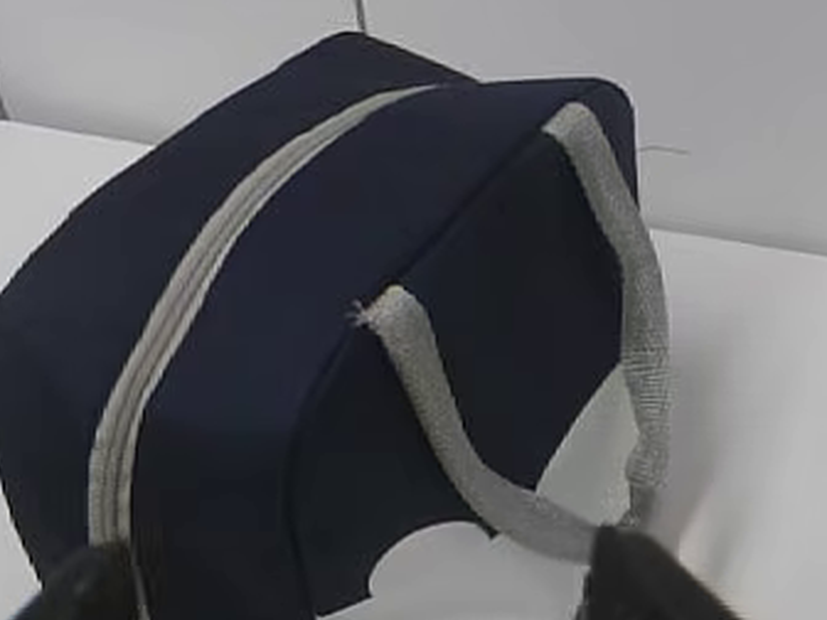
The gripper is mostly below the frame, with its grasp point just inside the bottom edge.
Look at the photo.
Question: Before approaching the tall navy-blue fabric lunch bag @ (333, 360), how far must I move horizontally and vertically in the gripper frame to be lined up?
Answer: It's 0.3cm to the left and 5.7cm down in the gripper's frame.

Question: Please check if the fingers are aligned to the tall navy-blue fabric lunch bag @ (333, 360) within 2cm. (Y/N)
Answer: N

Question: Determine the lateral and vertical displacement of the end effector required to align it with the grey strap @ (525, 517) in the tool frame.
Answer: To line the gripper up with the grey strap @ (525, 517) in its own frame, it should move 5.2cm to the right and 11.4cm down.

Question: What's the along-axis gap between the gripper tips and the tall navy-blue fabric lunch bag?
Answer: Approximately 18.9cm.

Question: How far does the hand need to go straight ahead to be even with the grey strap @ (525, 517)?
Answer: Still 20.1cm.

